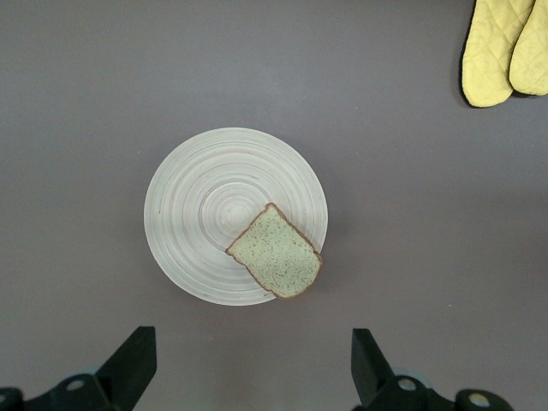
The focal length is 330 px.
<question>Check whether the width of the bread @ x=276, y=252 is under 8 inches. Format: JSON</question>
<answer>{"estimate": true}</answer>
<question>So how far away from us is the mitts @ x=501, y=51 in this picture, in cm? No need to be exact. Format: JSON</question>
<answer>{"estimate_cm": 54}</answer>
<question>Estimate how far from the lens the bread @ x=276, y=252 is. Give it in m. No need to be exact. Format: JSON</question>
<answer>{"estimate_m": 0.55}</answer>
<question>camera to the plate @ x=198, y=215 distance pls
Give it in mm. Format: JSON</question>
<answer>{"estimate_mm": 568}</answer>
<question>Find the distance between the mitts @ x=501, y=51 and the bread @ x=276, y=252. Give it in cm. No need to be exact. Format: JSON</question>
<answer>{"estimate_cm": 50}</answer>
